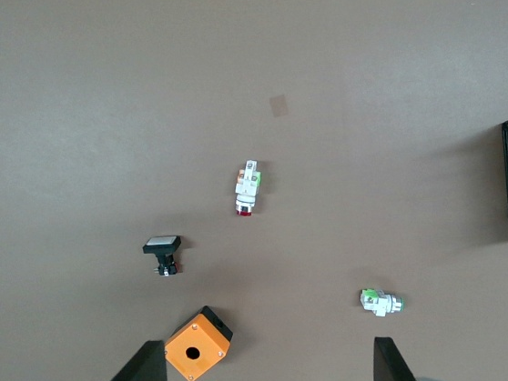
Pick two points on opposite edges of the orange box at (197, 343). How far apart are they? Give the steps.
Physical size ≈ 7.7 cm
Edge pixels: (181, 326), (216, 363)
Apparent size = √((216 - 181)² + (363 - 326)²) = 51 px
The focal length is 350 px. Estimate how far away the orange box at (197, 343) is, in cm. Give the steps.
Distance = focal length · physical size / apparent size = 350 · 7.7 / 51 = 52.8 cm
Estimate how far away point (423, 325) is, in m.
0.589
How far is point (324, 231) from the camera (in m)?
0.560
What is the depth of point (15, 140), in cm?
53.8
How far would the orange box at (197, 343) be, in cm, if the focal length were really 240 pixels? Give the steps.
Distance = focal length · physical size / apparent size = 240 · 7.7 / 51 = 36.2 cm
